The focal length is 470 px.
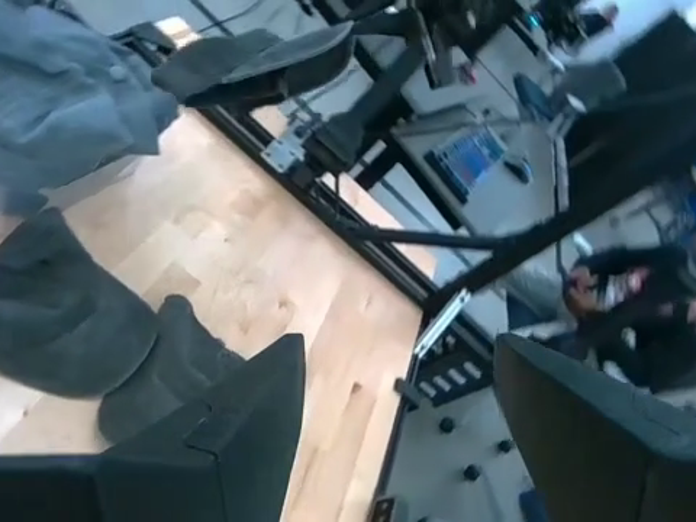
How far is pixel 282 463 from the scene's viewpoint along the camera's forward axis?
85 millimetres

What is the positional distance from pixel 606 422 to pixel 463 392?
104.2cm

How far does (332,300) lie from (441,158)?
1.791ft

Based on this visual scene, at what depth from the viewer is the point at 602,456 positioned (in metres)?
0.066

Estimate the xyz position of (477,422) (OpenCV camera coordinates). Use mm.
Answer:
(616, 768, 2209)

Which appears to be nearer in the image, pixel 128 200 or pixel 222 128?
pixel 128 200

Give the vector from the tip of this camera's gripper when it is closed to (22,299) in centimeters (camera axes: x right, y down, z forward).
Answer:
(-33.5, 1.8, 35.6)

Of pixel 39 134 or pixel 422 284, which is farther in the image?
pixel 422 284

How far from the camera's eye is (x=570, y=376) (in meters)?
0.079

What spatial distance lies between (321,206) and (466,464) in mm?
1599

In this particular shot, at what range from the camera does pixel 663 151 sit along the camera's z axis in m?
0.652

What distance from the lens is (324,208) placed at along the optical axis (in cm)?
90.0

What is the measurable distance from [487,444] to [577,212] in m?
1.739

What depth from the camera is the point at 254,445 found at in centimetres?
7.1

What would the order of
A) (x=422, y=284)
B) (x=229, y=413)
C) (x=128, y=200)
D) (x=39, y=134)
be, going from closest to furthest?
(x=229, y=413) < (x=39, y=134) < (x=128, y=200) < (x=422, y=284)

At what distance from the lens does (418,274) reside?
0.977 m

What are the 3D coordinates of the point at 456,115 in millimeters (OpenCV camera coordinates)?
(320, -432, 1392)

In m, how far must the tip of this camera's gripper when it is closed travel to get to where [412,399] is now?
0.740

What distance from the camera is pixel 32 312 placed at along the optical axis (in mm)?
456

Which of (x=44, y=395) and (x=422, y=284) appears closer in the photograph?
(x=44, y=395)

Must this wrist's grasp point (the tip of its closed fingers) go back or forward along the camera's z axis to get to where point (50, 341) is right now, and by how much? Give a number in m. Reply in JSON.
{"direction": "forward", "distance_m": 0.359}

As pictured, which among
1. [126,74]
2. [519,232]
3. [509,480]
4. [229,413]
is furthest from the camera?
[509,480]

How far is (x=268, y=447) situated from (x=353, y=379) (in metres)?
0.697

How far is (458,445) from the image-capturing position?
2051 millimetres

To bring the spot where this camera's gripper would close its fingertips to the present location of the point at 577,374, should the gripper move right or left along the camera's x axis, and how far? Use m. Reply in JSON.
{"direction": "right", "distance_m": 0.028}

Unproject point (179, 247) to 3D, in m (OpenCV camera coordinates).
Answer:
(-0.242, -0.020, 0.674)

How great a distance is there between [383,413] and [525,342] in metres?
0.702
